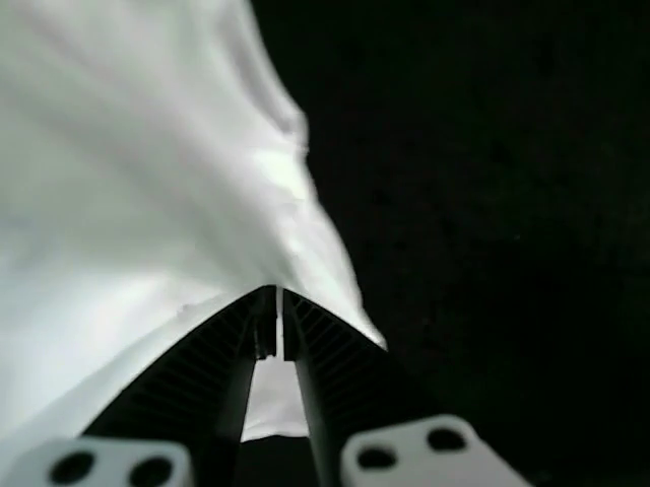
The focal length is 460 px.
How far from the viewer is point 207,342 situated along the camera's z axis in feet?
0.373

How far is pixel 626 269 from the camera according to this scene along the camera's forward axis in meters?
0.139

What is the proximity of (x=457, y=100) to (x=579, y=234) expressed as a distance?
0.055m

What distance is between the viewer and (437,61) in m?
0.125

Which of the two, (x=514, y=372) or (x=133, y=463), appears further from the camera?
(x=514, y=372)

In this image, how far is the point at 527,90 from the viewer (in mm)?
127

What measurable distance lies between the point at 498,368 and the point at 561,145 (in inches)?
2.89

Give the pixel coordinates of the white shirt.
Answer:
(132,182)

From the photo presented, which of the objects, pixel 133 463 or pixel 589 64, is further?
pixel 589 64

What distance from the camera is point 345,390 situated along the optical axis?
0.328 ft

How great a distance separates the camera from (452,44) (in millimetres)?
123

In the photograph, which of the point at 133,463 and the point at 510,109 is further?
the point at 510,109

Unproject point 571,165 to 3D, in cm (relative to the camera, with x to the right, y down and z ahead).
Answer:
(7.3, -2.0, 13.2)

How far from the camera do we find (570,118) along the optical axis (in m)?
0.128

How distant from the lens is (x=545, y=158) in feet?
0.433

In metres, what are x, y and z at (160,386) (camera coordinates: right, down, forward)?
(-0.032, 0.032, 0.098)

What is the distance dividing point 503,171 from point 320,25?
6.6 cm

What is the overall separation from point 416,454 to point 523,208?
0.085 metres
